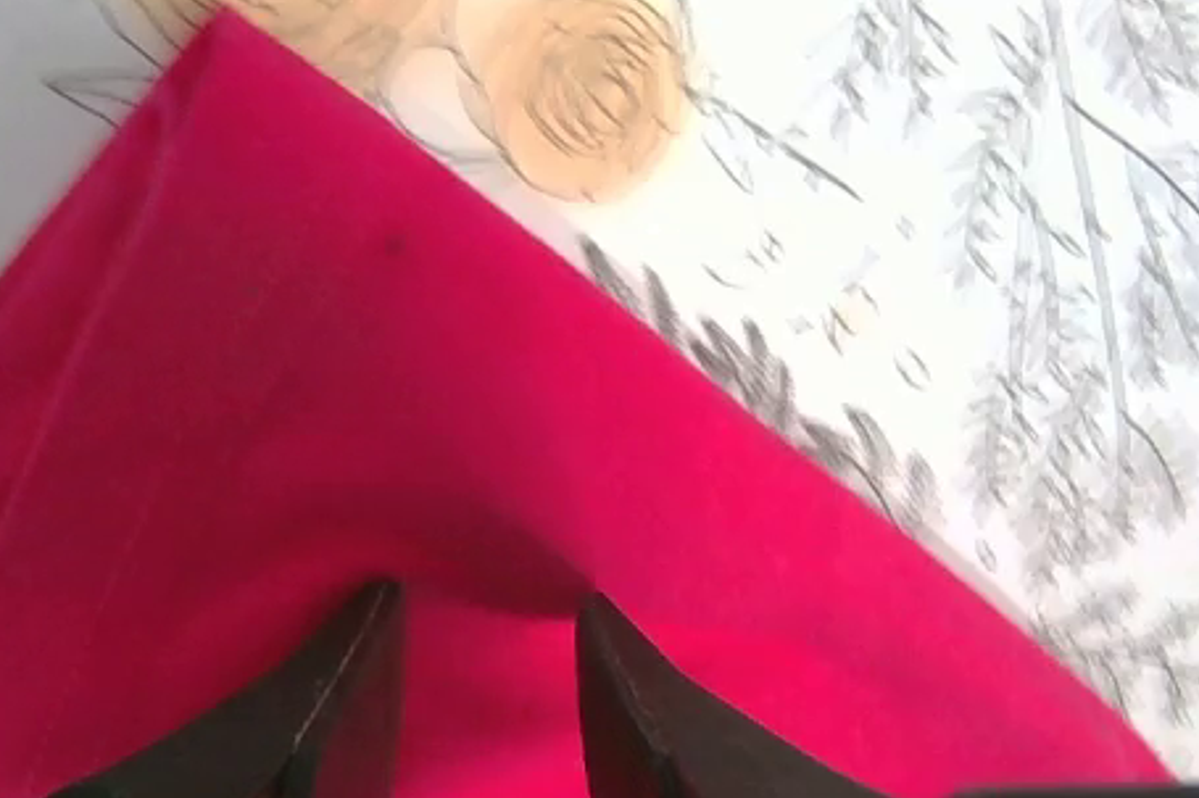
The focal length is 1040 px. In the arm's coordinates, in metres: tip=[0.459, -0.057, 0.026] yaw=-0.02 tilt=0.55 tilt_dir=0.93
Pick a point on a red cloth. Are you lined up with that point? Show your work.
Red cloth: at (275, 372)
Spot straight below the gripper: (470, 593)
Gap right in the picture: about -0.026 m
Gap up in the picture: about 0.037 m
Picture right, in the arm's axes = (cos(yaw), sin(yaw)) = (cos(-0.02), sin(-0.02)) = (1.000, -0.020)
Picture up, in the arm's axes = (-sin(yaw), cos(yaw)) = (0.020, 1.000)
Move = gap right * picture right + gap up * picture up = -0.026 * (1.000, -0.020) + 0.037 * (0.020, 1.000) = (-0.025, 0.038) m
New position = tip + move = (0.459, -0.057) + (-0.025, 0.038) = (0.434, -0.019) m
Distance to move = sqrt((-0.025)^2 + 0.038^2) = 0.045 m
Lined up (within 0.02 m)? 0.045 >= 0.02, so no
